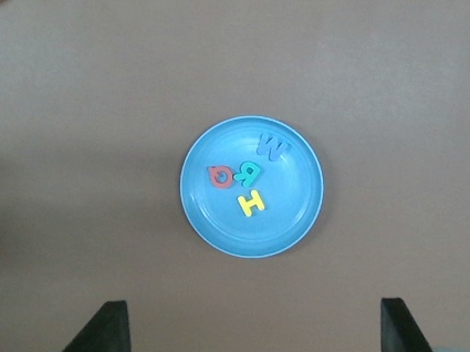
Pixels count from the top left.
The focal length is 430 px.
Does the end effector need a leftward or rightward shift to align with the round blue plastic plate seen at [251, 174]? left
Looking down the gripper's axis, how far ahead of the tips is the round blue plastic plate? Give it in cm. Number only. 44.1
